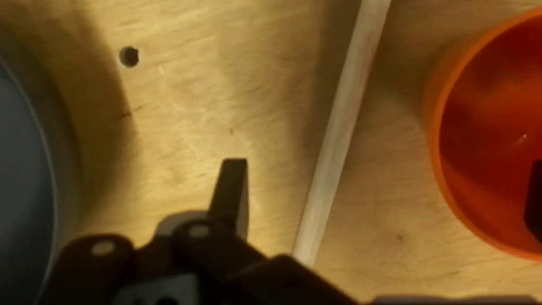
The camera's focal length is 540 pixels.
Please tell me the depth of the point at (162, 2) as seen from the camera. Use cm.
I'd estimate 25.0 cm.

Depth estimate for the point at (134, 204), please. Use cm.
It's 27.3 cm away.

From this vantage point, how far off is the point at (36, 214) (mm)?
About 274 mm.

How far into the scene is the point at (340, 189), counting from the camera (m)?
I'd estimate 0.260 m.

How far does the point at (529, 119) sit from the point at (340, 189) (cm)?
The distance is about 9.1 cm.

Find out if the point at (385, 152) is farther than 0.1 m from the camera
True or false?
true

